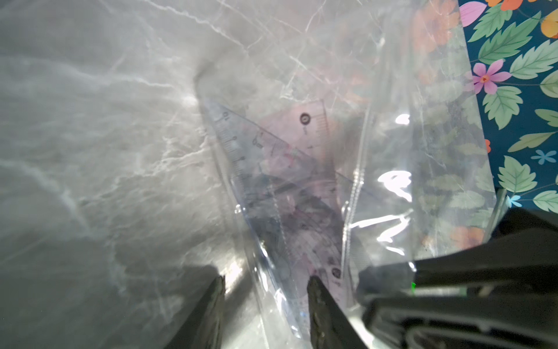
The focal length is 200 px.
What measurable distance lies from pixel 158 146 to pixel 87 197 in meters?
0.030

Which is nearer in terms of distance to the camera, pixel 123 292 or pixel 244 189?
pixel 123 292

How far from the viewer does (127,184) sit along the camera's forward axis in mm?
78

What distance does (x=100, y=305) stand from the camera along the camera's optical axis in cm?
7.2

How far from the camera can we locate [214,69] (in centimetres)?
10.0

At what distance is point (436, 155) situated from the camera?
0.248 metres

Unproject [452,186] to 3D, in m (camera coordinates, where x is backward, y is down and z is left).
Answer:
(-0.270, 0.014, -0.254)

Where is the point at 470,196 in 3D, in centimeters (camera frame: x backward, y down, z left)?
(-30.8, 3.1, -31.9)

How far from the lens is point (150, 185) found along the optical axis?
0.271 feet

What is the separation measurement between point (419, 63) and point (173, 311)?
1.075 ft

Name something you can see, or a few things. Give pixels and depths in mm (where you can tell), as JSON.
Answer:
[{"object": "bluish triangle", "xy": [241, 151], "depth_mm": 104}, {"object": "clear ruler set pouch", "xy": [389, 121]}, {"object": "pink ruler", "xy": [311, 133]}]

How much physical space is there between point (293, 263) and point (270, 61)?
0.374 ft

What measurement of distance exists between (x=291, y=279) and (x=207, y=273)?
0.162 ft

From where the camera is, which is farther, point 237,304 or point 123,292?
point 237,304

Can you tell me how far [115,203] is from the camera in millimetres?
76

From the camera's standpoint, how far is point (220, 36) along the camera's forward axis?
0.335 feet

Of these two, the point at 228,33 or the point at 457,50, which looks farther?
the point at 457,50

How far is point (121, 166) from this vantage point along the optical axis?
0.078m
